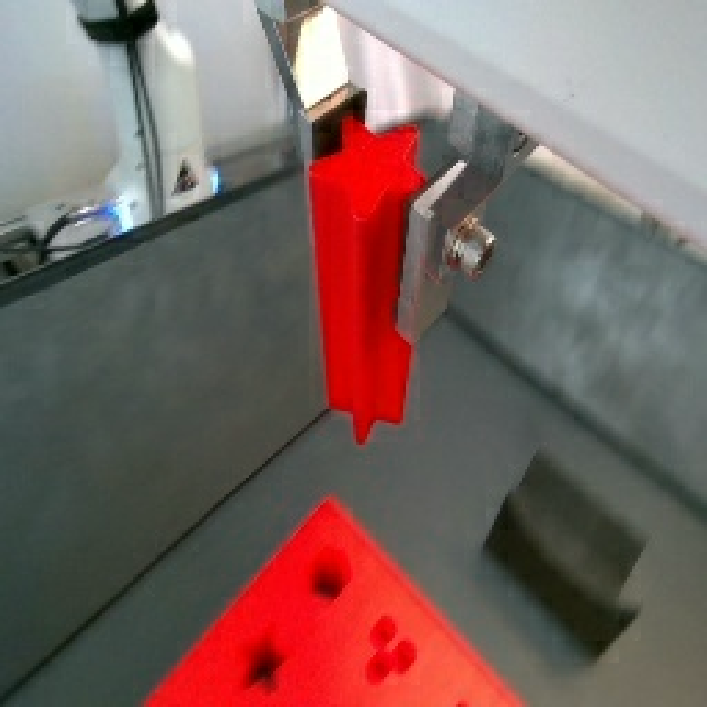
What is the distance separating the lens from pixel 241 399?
0.462m

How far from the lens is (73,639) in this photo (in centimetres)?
36.1

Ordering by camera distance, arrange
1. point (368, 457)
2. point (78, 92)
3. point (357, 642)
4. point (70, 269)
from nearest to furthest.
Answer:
point (357, 642) < point (70, 269) < point (368, 457) < point (78, 92)

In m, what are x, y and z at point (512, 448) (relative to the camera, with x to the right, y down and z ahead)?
(0.205, 0.085, 0.529)

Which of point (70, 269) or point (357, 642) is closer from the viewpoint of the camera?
point (357, 642)

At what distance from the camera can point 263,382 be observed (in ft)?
1.570

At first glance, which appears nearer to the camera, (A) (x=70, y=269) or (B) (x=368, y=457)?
(A) (x=70, y=269)

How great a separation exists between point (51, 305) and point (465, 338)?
1.673ft

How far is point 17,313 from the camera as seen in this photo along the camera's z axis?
1.150 ft

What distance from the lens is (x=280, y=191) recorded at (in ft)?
1.662

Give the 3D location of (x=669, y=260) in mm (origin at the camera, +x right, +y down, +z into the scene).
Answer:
(416, -92, 549)

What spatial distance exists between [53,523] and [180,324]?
16.7 centimetres

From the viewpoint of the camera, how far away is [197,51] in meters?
0.872

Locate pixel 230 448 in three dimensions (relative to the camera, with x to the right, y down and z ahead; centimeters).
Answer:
(-12.0, 7.2, 45.1)

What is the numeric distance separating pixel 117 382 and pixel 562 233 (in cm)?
57.8

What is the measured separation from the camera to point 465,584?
42.3 centimetres

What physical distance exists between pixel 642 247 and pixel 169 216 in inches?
23.07

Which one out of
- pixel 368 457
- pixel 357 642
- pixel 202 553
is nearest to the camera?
pixel 357 642

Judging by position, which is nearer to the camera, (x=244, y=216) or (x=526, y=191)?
(x=244, y=216)

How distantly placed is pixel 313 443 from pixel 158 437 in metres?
0.170

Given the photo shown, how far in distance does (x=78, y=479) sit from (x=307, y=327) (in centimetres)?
25.9

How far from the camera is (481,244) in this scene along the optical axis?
104 mm

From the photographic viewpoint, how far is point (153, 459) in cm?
40.6
